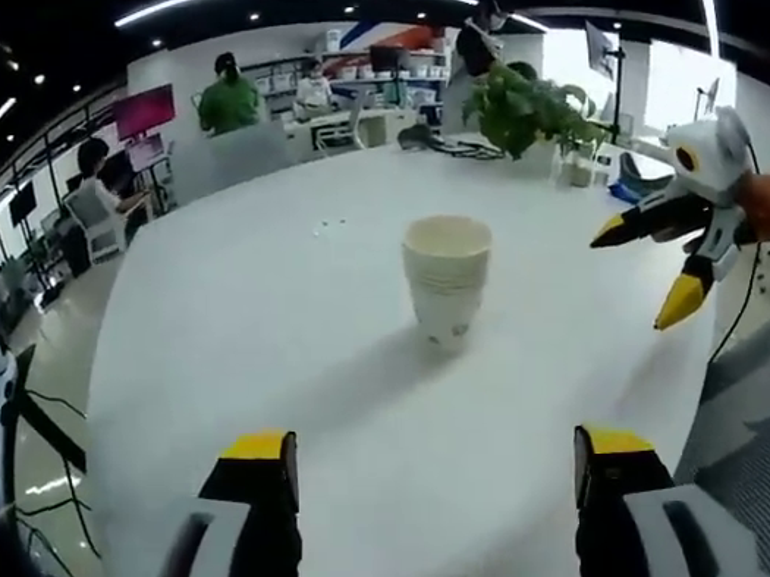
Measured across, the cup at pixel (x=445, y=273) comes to 6.0cm.
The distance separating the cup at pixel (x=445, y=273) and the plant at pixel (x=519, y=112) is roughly 64.5cm.
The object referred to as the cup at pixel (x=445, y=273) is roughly 11.5cm long.
